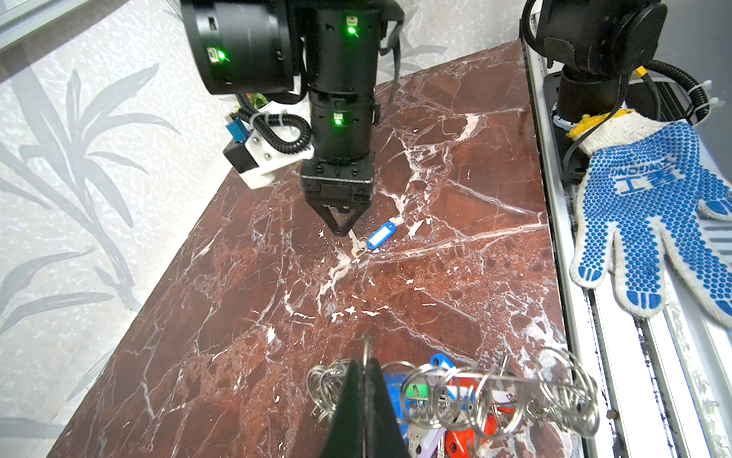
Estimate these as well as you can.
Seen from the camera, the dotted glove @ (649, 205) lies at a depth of 23.7 centimetres.
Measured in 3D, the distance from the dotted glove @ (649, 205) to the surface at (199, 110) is 87.8 centimetres.
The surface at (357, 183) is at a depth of 22.6 centimetres.
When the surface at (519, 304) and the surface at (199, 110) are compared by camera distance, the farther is the surface at (199, 110).
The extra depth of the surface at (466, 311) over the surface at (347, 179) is 4.5 centimetres.
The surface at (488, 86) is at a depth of 45.0 centimetres.
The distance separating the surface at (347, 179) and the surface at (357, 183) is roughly 1.0 centimetres.
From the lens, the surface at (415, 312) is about 29.1 centimetres away.
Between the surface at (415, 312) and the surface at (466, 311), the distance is 5.4 centimetres.
